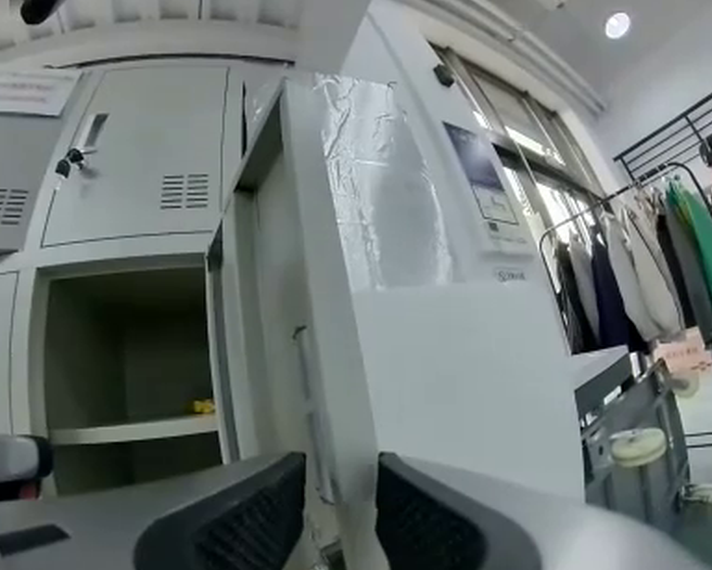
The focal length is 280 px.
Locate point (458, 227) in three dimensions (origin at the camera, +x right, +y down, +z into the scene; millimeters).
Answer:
(467, -265, 1230)

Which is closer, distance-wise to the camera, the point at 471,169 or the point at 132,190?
the point at 132,190

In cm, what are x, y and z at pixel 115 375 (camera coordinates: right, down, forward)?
(-55.1, 19.8, 49.0)

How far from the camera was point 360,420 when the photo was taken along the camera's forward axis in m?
0.11

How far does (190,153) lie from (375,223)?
355 millimetres

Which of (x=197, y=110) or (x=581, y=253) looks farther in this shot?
(x=581, y=253)

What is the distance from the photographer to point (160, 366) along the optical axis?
0.58m

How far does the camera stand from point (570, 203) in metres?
2.81

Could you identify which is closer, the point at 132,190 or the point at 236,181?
the point at 236,181

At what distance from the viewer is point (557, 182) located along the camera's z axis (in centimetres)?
288.5

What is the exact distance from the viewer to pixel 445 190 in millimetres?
1294

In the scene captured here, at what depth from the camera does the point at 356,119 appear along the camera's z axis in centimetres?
65.6

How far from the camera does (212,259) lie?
329 mm

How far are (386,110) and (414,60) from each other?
163.8 centimetres

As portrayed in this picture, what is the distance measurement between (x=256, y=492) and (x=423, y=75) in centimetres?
234.8

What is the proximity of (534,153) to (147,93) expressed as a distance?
3515mm

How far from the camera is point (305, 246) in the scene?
0.402 ft
